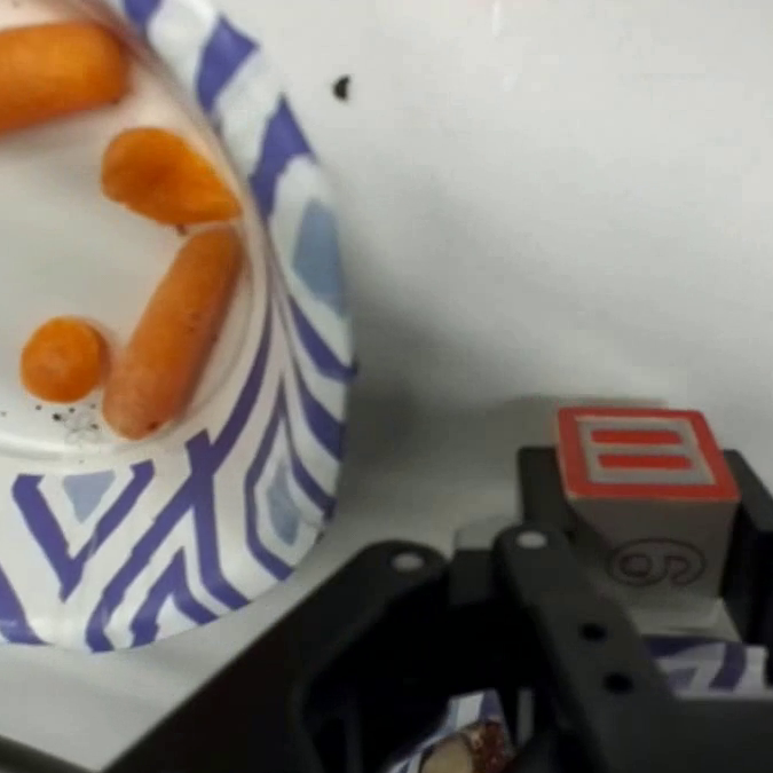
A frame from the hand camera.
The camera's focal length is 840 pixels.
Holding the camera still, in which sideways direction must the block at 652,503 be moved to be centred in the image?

Left

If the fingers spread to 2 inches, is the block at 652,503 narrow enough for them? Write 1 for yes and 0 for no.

1

